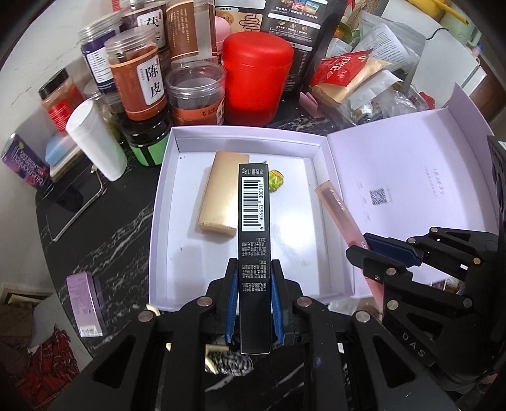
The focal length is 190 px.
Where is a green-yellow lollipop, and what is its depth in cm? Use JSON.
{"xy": [278, 180], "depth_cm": 25.2}
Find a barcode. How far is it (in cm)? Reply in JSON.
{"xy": [253, 221], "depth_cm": 10.8}
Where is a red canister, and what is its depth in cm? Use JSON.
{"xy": [256, 79], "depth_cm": 21.2}
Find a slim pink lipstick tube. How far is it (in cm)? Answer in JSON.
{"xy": [338, 208], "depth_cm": 14.3}
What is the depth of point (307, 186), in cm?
28.2
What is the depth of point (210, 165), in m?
0.27
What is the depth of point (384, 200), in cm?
18.7
